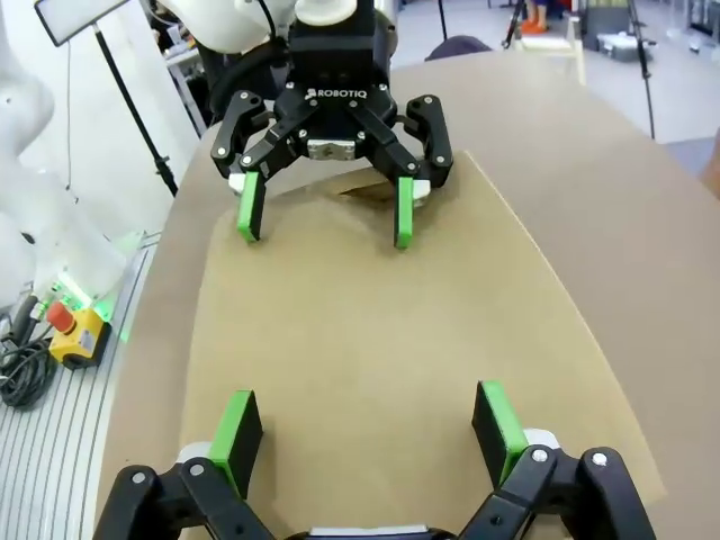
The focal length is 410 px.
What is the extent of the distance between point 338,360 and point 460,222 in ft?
0.378

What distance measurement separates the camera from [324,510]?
4.60 inches

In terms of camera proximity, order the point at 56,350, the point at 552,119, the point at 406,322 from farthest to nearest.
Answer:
the point at 56,350, the point at 552,119, the point at 406,322

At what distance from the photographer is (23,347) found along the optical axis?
513 mm

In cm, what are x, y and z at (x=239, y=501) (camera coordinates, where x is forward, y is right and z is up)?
(8.1, -2.8, -5.1)

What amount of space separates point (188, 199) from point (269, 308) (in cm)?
35.0

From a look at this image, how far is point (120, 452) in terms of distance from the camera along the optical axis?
257 mm

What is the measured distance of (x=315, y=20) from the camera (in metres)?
0.216

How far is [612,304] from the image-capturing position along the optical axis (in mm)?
249

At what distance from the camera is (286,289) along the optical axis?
0.220 metres

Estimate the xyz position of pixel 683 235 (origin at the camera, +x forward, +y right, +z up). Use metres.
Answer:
(0.270, 0.277, 0.037)

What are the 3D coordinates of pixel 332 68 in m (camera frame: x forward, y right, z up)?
(0.236, -0.018, 0.135)

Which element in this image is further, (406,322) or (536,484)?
(406,322)

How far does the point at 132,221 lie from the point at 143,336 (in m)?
1.481

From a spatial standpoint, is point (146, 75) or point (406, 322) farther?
point (146, 75)

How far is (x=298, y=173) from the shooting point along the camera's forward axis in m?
0.463

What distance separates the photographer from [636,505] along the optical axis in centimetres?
7.0

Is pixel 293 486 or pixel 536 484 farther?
pixel 293 486

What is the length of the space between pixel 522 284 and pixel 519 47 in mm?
2324

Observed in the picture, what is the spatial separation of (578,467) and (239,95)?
0.930 feet

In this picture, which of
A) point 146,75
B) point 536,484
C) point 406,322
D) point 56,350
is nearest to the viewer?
point 536,484

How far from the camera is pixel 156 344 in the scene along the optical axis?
0.327 m

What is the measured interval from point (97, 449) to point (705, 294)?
65.8 cm
